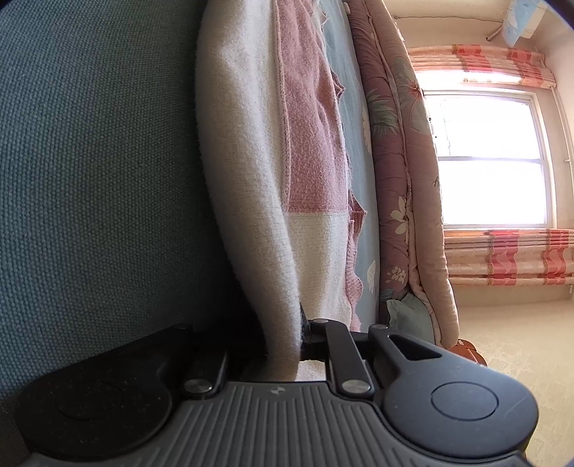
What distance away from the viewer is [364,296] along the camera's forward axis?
46.2 centimetres

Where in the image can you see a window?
(488,158)

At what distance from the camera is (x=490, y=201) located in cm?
186.9

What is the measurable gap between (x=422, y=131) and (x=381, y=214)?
318 mm

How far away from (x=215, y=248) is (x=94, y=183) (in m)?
0.060

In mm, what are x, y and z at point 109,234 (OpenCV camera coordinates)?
(-52, -4, 70)

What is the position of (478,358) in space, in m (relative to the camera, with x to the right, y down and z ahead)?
(1.118, 0.623, 1.085)

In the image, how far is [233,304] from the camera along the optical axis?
122mm

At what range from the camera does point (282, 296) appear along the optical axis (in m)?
0.087

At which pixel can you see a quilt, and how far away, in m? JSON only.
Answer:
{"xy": [402, 180], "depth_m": 0.758}

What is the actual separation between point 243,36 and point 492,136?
9.248 ft

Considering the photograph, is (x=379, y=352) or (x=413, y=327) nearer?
(x=379, y=352)

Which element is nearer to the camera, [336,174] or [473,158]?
[336,174]

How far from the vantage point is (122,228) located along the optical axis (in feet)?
0.245

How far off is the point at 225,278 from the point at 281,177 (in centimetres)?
6.4

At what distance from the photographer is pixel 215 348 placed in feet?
0.244

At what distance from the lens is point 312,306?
168 mm

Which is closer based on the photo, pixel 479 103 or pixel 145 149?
pixel 145 149

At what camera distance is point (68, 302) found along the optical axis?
0.186 ft
